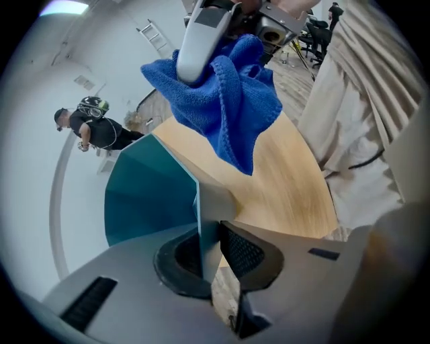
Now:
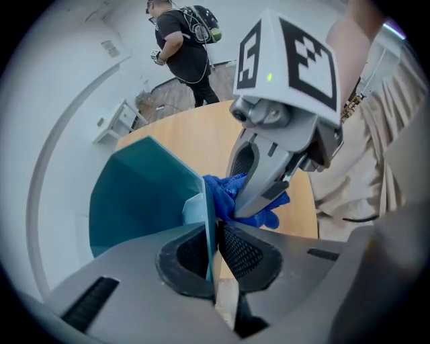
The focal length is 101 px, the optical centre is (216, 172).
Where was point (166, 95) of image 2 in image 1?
[151, 108]
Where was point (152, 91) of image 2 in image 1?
[137, 109]
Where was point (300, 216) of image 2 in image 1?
[308, 183]
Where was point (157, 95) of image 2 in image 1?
[143, 110]
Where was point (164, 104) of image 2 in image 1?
[152, 117]
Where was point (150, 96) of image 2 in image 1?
[136, 114]
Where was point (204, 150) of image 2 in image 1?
[197, 147]
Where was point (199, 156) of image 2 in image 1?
[194, 153]
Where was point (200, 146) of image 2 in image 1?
[193, 144]
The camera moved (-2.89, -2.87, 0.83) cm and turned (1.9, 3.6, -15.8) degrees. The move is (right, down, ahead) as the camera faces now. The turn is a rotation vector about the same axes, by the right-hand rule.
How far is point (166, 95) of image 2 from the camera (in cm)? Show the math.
In image 1: (151, 108)
Lens distortion: too large to triangulate
Estimated depth ~ 231.1 cm
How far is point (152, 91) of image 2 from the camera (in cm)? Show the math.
In image 1: (137, 109)
Lens distortion: too large to triangulate
Estimated depth ~ 262.2 cm
